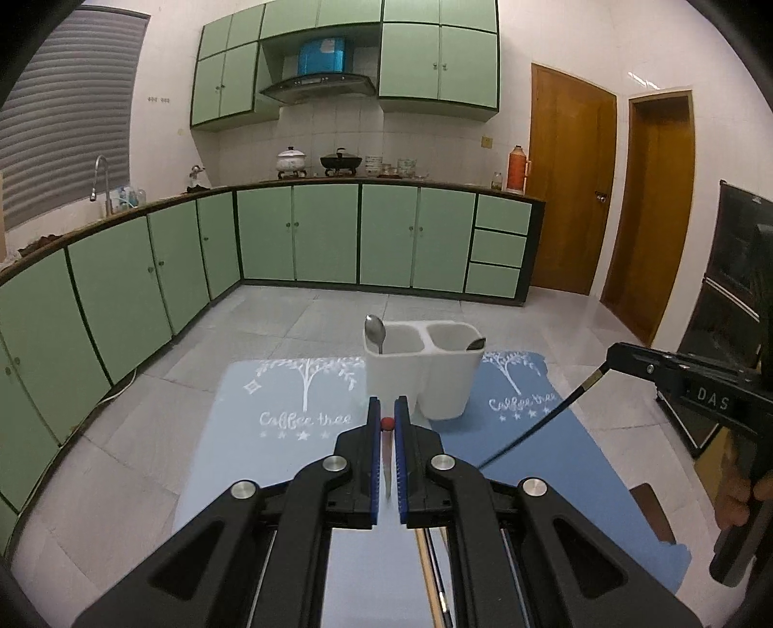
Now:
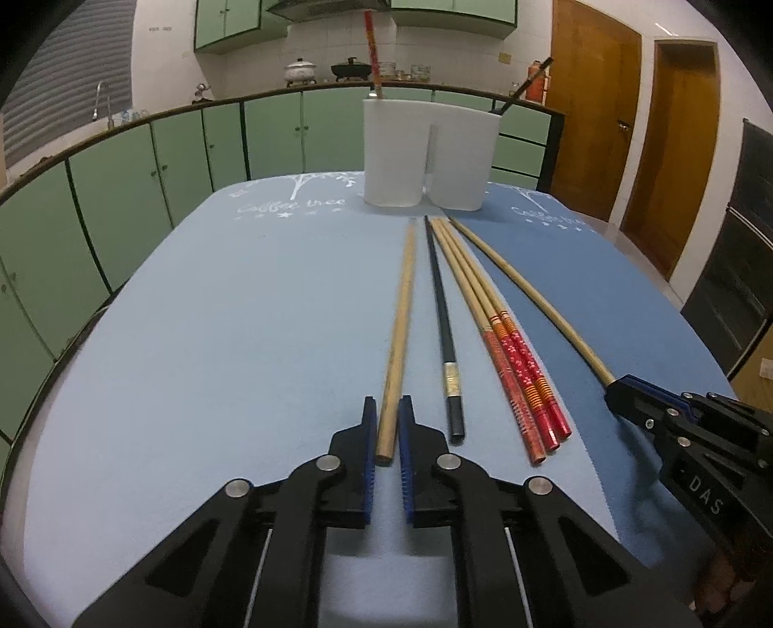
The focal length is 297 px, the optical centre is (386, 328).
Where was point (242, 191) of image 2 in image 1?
[256, 382]
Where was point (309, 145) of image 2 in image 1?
[299, 243]
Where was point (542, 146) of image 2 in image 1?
[524, 236]
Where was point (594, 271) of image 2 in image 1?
[547, 471]
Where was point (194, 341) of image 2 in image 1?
hidden
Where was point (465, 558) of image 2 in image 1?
on the gripper
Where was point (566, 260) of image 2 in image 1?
[526, 465]
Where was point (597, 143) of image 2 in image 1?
[576, 218]
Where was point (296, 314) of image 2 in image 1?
[339, 556]
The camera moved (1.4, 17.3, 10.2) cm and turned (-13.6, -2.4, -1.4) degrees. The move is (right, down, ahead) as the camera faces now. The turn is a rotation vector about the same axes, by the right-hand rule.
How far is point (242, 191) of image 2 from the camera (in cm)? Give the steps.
In image 1: (256, 382)
Lens distortion: too large to triangulate
Depth ~ 35.9 cm
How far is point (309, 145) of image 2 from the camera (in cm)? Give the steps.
In image 1: (299, 243)
Lens distortion: too large to triangulate
Depth ~ 167.3 cm
